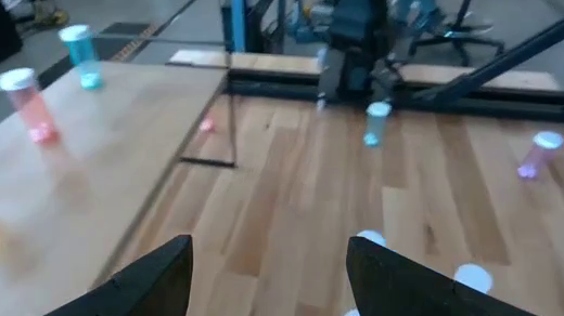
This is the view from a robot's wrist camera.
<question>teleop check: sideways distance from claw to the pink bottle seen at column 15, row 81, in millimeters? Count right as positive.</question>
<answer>-197</answer>
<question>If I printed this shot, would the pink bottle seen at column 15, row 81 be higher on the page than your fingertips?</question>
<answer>yes</answer>
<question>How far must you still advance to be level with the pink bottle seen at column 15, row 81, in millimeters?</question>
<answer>198</answer>
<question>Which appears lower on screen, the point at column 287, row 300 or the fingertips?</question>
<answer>the point at column 287, row 300</answer>
